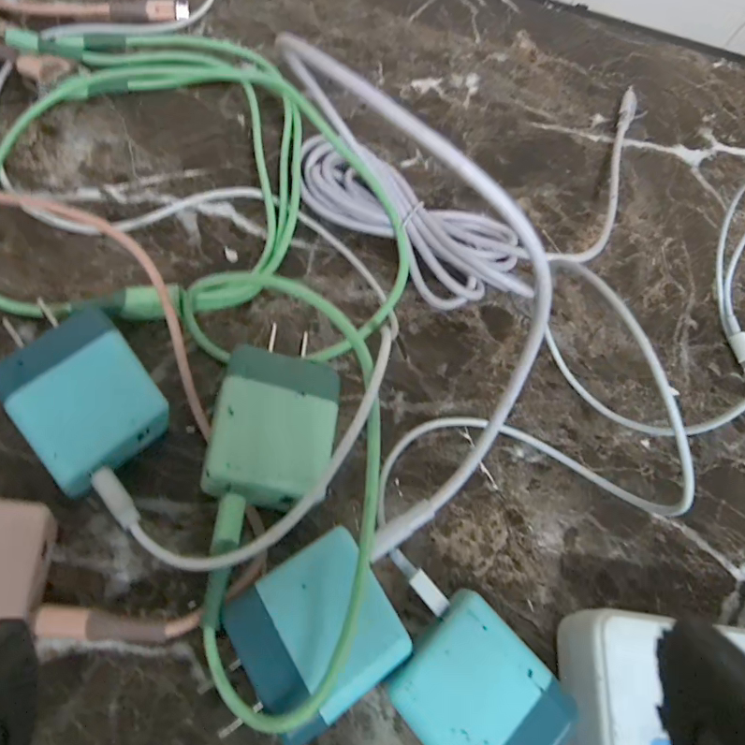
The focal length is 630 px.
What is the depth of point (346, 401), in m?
0.251
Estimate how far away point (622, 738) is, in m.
0.190
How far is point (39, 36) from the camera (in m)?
0.278
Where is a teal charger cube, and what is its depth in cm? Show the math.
Location: (81, 398)
Edges: (38, 337), (125, 461)
Span in pixels = √((125 - 38)² + (461 - 337)²) = 151 px
True span ≈ 4.8 cm
Distance from the camera = focal length · true span / span in pixels = 630 · 4.8 / 151 = 20.0 cm
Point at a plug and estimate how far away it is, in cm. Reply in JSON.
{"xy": [480, 698], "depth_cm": 18.7}
